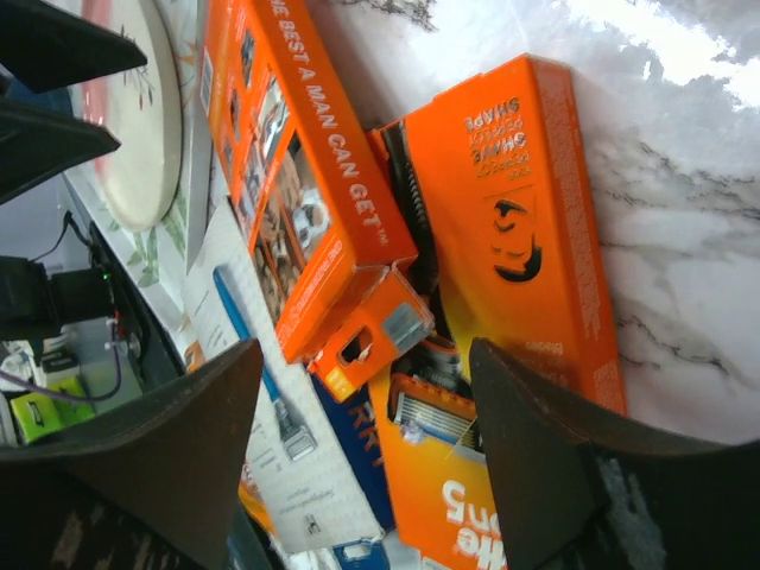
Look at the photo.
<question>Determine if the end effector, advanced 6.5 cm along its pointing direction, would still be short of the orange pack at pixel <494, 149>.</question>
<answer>no</answer>
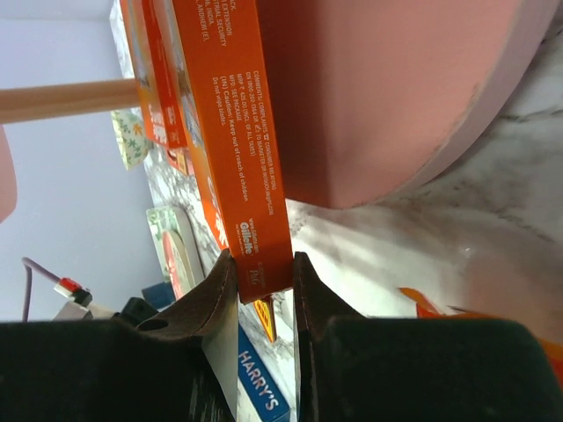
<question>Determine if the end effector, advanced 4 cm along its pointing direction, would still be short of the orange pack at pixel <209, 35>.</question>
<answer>no</answer>
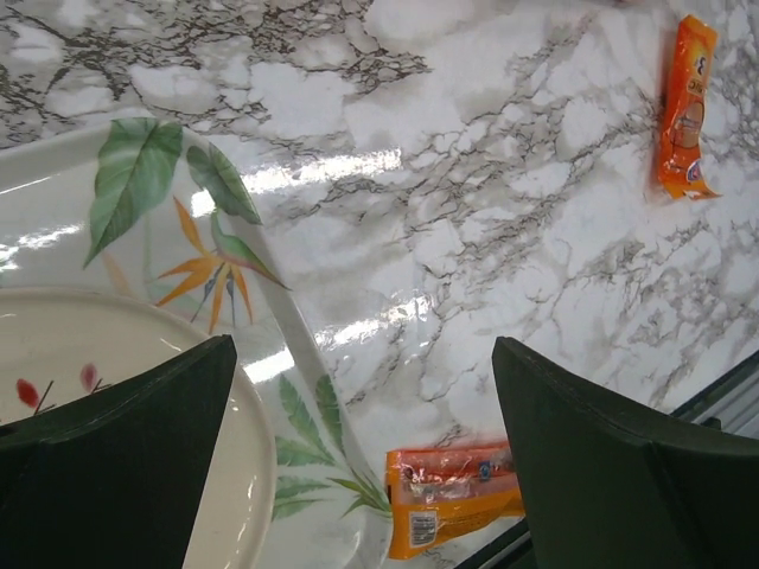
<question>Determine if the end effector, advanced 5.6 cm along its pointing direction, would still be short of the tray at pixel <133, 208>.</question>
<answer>yes</answer>
